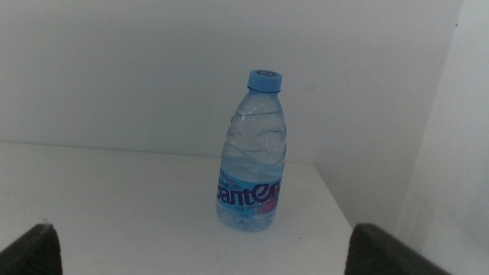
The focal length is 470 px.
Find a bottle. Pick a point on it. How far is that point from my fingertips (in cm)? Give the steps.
Where the fingertips would meet: pixel (205, 257), depth ~ 11.9 cm
Bottle: pixel (254, 146), depth ~ 44.3 cm
Ahead = object depth - fingertip depth = 44.3 - 11.9 = 32.4 cm
Right of the fingertips ~ 6.4 cm
Down from the fingertips ~ -1.9 cm
Straight-line distance = sqrt(ahead**2 + right**2 + down**2) = sqrt(32.4**2 + 6.4**2 + (-1.9)**2) = 33.1 cm
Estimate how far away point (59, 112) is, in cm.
62.8
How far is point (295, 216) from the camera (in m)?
0.524
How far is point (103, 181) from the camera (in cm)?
55.3
